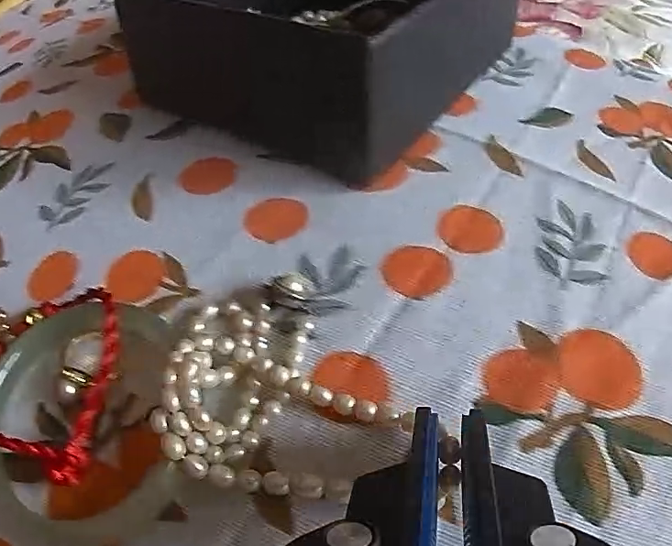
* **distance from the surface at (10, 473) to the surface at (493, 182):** 7.0 in.
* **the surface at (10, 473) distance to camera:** 5.1 in.
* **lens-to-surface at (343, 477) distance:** 5.0 in.
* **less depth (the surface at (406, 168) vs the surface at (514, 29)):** The surface at (406, 168).
